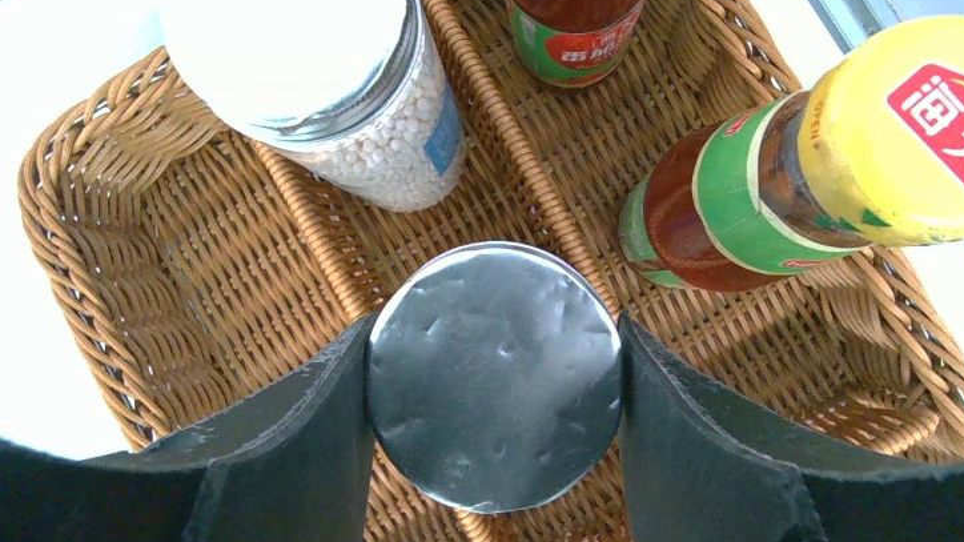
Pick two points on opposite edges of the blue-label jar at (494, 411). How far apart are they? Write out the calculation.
True size ~ 5.9 cm
Edges: (494, 241), (494, 513)
Size in pixels = 513 - 241 = 272 px
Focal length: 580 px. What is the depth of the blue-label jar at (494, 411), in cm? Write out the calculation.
Distance = focal length * true size / size in pixels = 580 * 5.9 / 272 = 12.6 cm
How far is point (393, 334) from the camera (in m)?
0.12
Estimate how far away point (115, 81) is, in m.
0.23
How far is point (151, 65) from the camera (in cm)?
23.0
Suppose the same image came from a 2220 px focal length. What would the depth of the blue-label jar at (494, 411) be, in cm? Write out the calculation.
Distance = focal length * true size / size in pixels = 2220 * 5.9 / 272 = 48.2 cm
